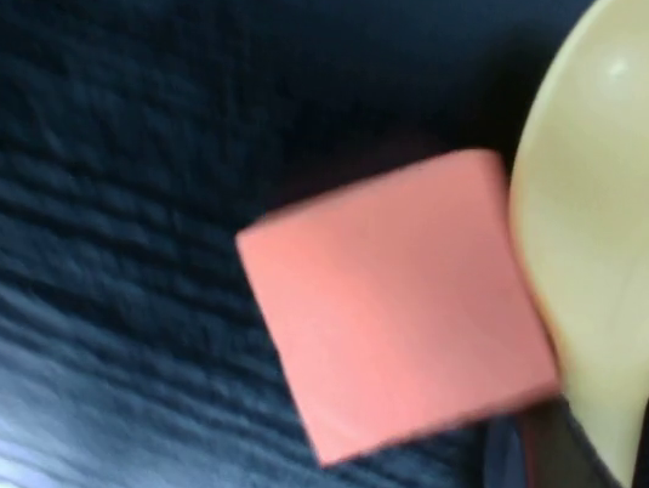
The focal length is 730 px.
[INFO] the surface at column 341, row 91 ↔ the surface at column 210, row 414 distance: 7.0 cm.
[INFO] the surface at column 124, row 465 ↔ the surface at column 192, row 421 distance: 1.7 cm.
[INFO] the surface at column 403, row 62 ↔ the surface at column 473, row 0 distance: 1.7 cm.
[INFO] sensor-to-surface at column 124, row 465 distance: 15.2 cm.
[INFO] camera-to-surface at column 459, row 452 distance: 15.4 cm.
